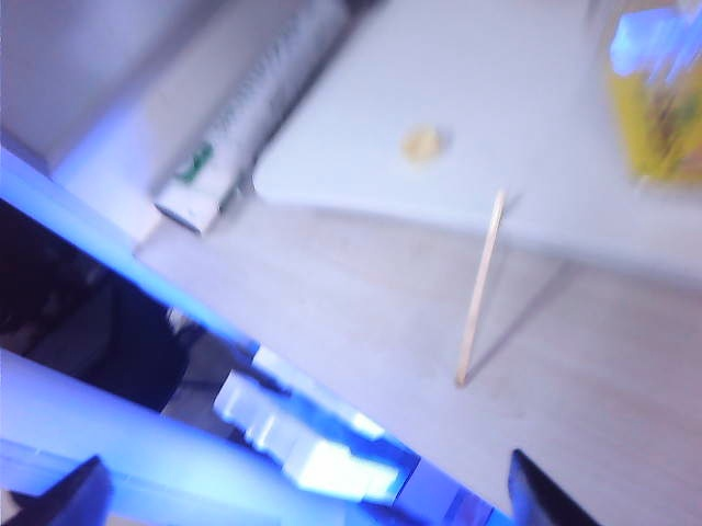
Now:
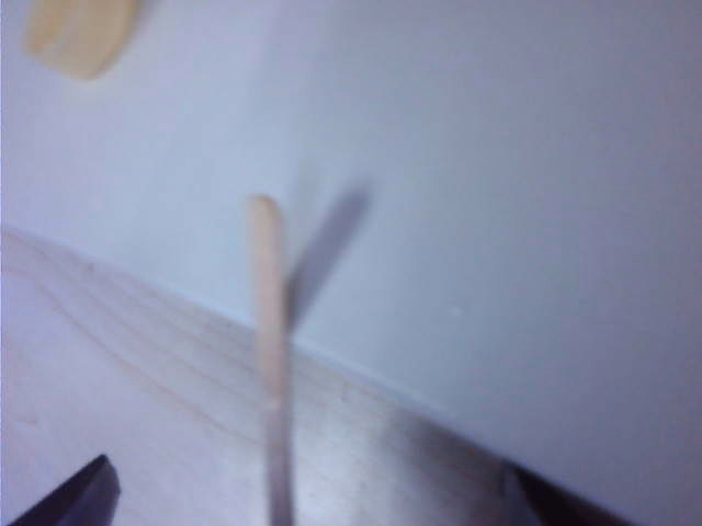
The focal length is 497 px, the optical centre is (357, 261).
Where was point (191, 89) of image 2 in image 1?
[459, 171]
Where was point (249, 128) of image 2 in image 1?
[481, 183]
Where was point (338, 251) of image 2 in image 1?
[508, 208]
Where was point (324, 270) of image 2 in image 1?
[504, 211]
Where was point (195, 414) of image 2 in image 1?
[404, 294]
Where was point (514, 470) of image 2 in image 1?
on the gripper
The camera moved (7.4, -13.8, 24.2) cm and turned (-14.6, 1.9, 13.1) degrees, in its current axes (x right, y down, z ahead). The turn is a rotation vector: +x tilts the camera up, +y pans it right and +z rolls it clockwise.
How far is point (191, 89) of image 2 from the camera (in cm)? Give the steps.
Same point in image 1: (459, 171)
Lens distortion: small
With the camera's turn undone = (459, 171) rotated by (14.6, -1.9, -13.1) degrees = (410, 11)
Parallax in x = 410 - 191 = 219 px
Pixels from centre = 410 - 357 = 53 px
Depth = (focal length * move right - pixels from centre * move ahead) / parallax = (497 * 7.4 - 53 * 24.2) / 219 = (3677.8 - 1282.6) / 219 = 2395.2 / 219 = 10.9 cm
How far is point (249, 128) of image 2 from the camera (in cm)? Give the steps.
Same point in image 1: (481, 183)
Lens distortion: small
With the camera's turn undone = (481, 183) rotated by (14.6, -1.9, -13.1) degrees = (436, 20)
Parallax in x = 436 - 249 = 187 px
Pixels from centre = 436 - 357 = 79 px
Depth = (focal length * move right - pixels from centre * move ahead) / parallax = (497 * 7.4 - 79 * 24.2) / 187 = (3677.8 - 1911.8) / 187 = 1766 / 187 = 9.4 cm
